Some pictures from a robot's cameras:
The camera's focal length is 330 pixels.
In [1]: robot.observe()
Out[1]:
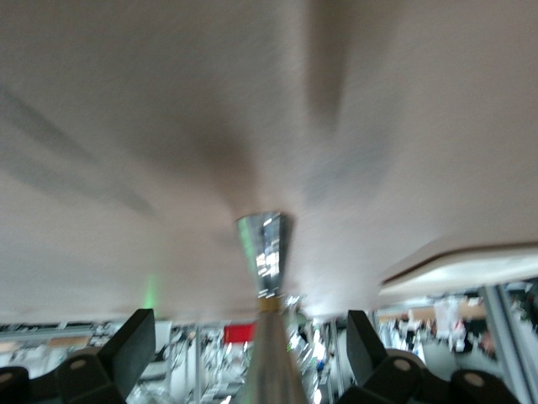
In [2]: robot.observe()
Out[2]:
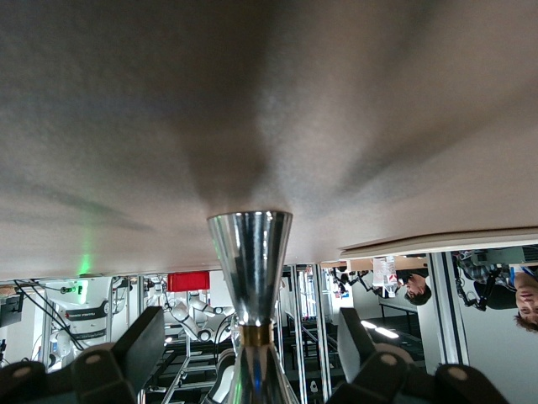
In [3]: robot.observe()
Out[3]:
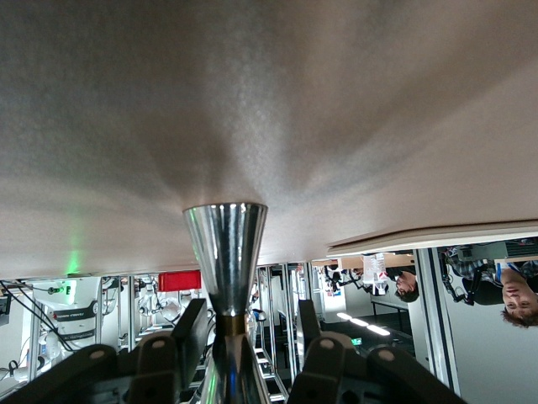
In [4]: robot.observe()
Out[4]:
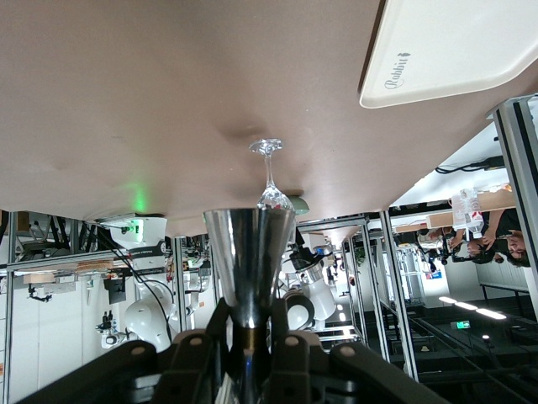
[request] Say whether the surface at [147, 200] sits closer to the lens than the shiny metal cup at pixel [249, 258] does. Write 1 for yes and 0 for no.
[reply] 0
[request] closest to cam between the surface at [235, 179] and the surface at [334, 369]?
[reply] the surface at [334, 369]
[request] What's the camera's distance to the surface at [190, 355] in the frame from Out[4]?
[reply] around 4.2 inches
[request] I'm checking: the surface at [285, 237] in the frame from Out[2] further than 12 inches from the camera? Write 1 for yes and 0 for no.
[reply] 0
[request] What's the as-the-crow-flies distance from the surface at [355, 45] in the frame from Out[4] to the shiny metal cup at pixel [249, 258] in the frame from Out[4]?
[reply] around 13.1 inches
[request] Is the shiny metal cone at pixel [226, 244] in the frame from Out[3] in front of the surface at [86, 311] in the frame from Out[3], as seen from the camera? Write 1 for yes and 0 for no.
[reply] 1
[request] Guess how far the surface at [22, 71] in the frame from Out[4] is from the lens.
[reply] around 13.6 inches
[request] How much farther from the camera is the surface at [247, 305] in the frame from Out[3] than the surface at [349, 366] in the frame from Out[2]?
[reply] 0.8 inches
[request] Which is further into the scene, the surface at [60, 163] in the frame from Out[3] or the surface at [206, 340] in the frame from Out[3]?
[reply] the surface at [206, 340] in the frame from Out[3]
